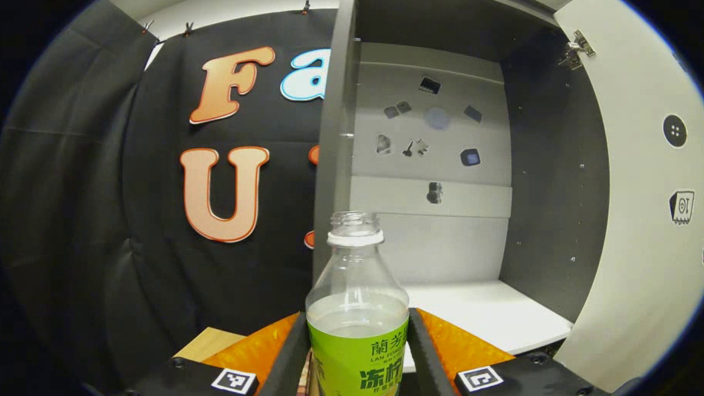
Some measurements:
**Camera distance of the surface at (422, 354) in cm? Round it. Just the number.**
9

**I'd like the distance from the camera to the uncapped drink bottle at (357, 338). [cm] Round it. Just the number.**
10

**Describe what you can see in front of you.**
A clear bottle with a green label is held between the gripper's orange-padded fingers. Behind it is an open cabinet with a pale interior, dark sides and a few small stickers on its back and door. To the left, large orange and blue letters hang on a black cloth.

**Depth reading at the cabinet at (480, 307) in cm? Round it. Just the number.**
35

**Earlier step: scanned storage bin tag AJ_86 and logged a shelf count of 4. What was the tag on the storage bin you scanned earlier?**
AJ_86

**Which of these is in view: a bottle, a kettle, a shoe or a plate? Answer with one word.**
Bottle

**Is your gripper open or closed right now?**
Closed around a bottle

